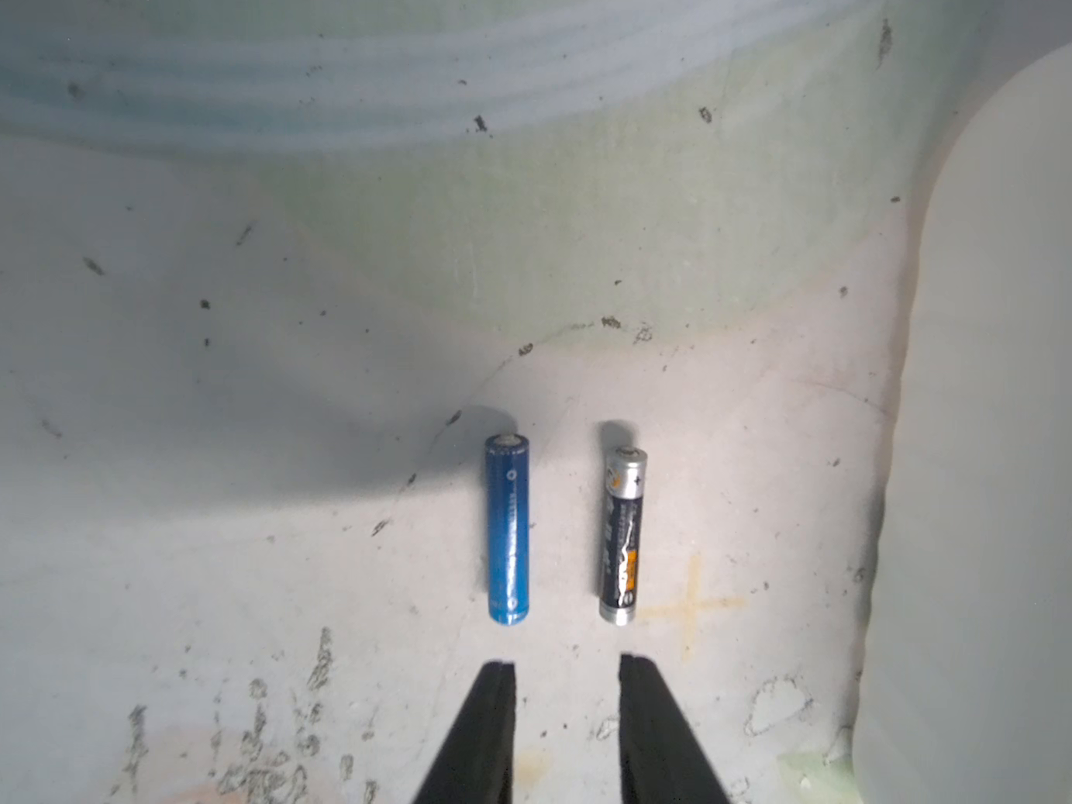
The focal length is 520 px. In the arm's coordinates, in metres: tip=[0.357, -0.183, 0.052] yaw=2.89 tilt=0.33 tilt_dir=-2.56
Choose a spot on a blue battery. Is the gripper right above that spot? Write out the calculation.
Blue battery: pixel (508, 450)
Spot straight below the gripper: (534, 539)
Offset right in the image ~ -0.006 m
Offset up in the image ~ 0.025 m
Image right, in the arm's axes = (cos(yaw), sin(yaw)) = (cos(2.89), sin(2.89)) = (-0.969, 0.249)
Image up, in the arm's axes = (-sin(yaw), cos(yaw)) = (-0.249, -0.969)
Move = offset right * image right + offset up * image up = -0.006 * (-0.969, 0.249) + 0.025 * (-0.249, -0.969) = (0.000, -0.026) m
New position = tip + move = (0.357, -0.183) + (0.000, -0.026) = (0.357, -0.209) m
Length of the move = sqrt(0.000**2 + (-0.026)**2) = 0.026 m
Lined up (within 0.02 m)? 0.026 >= 0.02, so no
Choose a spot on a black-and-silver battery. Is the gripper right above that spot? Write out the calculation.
Black-and-silver battery: pixel (626, 460)
Spot straight below the gripper: (534, 539)
Offset right in the image ~ 0.021 m
Offset up in the image ~ 0.021 m
Image right, in the arm's axes = (cos(yaw), sin(yaw)) = (cos(2.89), sin(2.89)) = (-0.969, 0.249)
Image up, in the arm's axes = (-sin(yaw), cos(yaw)) = (-0.249, -0.969)
Move = offset right * image right + offset up * image up = 0.021 * (-0.969, 0.249) + 0.021 * (-0.249, -0.969) = (-0.026, -0.015) m
New position = tip + move = (0.357, -0.183) + (-0.026, -0.015) = (0.331, -0.198) m
Length of the move = sqrt((-0.026)**2 + (-0.015)**2) = 0.030 m
Lined up (within 0.02 m)? 0.030 >= 0.02, so no
